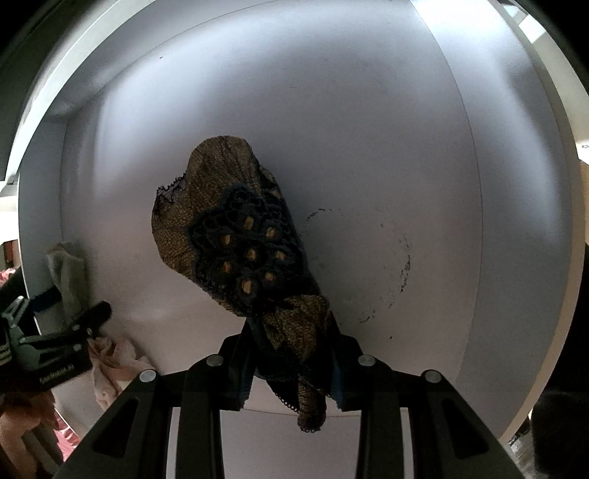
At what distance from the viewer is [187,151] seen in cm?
11.7

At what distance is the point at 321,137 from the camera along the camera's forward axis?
0.331 ft

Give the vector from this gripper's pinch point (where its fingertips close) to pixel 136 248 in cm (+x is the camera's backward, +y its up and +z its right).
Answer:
(-0.7, 4.2, -11.1)

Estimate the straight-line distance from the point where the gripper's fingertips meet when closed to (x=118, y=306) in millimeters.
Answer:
147

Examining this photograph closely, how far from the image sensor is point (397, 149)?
3.70 inches

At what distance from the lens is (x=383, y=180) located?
0.322 feet

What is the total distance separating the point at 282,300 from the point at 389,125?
0.099 m

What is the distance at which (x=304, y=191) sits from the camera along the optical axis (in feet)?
0.351

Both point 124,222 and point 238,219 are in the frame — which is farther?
point 124,222

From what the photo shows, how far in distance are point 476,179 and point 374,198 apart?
0.208 feet

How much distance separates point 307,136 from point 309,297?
0.078 metres

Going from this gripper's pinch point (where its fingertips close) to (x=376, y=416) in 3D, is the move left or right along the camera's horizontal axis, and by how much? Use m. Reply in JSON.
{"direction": "right", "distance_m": 0.024}

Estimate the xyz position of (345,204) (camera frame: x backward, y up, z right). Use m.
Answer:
(-0.104, 0.025, 0.027)

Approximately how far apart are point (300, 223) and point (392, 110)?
7.8 cm

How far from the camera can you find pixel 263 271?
8.9cm

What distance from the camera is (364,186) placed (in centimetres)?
10.0

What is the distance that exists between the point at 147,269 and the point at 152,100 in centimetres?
12.7

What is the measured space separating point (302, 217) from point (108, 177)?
0.540 feet

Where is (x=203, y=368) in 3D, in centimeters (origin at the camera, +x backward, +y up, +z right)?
(-7.2, -4.1, -3.2)

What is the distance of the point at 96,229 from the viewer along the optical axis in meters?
0.144

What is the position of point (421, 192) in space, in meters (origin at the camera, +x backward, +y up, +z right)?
(-0.095, 0.031, 0.065)

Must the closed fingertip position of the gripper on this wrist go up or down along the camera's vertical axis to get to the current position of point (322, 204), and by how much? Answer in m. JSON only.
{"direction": "up", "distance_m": 0.061}

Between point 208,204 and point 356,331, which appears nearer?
point 208,204

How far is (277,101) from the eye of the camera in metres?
0.102
